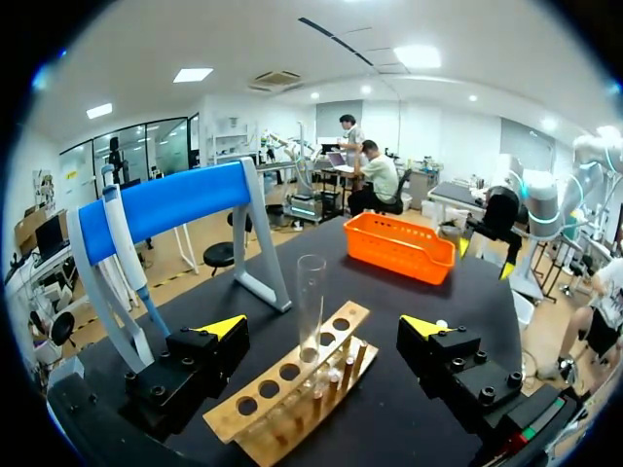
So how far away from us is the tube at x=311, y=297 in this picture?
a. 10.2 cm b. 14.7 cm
b. 14.7 cm
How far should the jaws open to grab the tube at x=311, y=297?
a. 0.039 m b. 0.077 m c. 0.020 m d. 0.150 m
c. 0.020 m
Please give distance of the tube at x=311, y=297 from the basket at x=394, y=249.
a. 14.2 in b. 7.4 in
a. 14.2 in
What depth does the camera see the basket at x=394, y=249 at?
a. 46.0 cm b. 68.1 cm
a. 46.0 cm
